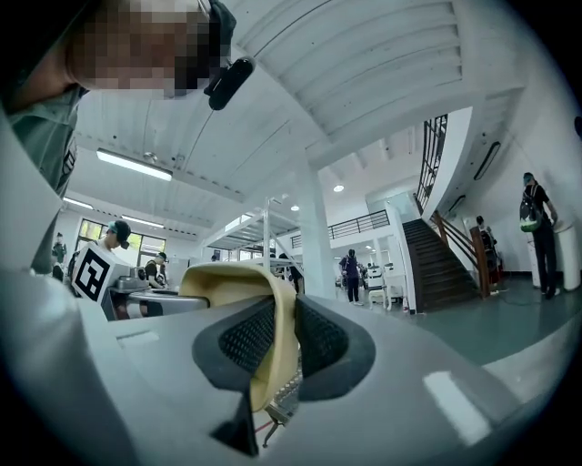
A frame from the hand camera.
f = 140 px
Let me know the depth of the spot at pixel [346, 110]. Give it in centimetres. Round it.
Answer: Approximately 118 cm
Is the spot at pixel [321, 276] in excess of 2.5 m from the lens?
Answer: No
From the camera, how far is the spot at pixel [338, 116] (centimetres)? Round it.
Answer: Approximately 126 cm
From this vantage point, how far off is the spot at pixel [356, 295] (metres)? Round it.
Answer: Approximately 3.46 m
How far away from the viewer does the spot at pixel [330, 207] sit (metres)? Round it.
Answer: Approximately 7.79 m
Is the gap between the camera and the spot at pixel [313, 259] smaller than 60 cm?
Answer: No
